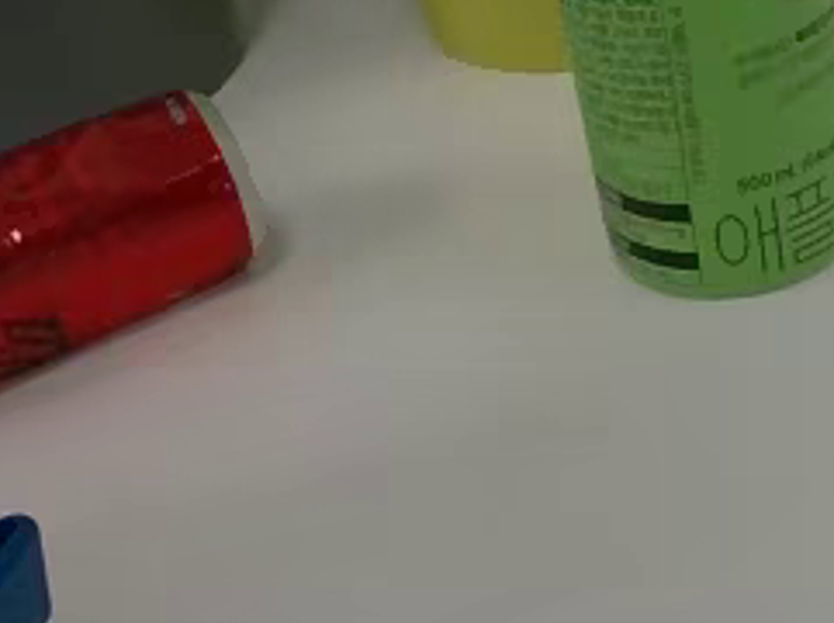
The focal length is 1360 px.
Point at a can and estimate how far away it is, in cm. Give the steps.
Pixel: (8, 264)
Edges: (6, 154), (83, 343)
Apparent span = sqrt((83 - 6)^2 + (343 - 154)^2) = 204 px
Physical span ≈ 5.4 cm
Distance from the camera = focal length * physical span / apparent span = 1360 * 5.4 / 204 = 36.0 cm
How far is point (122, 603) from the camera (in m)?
0.27
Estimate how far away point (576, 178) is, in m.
0.40
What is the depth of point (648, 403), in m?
0.29
